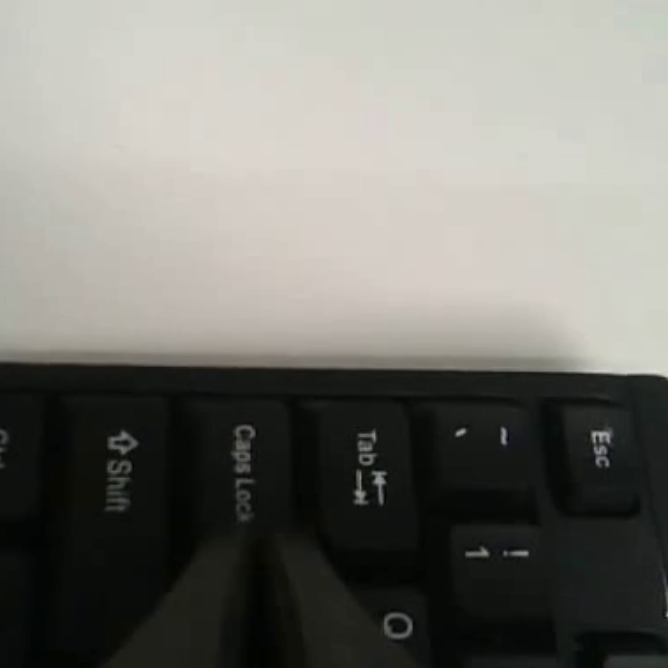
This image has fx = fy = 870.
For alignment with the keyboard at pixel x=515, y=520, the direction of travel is right.
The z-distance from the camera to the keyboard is 13 centimeters.
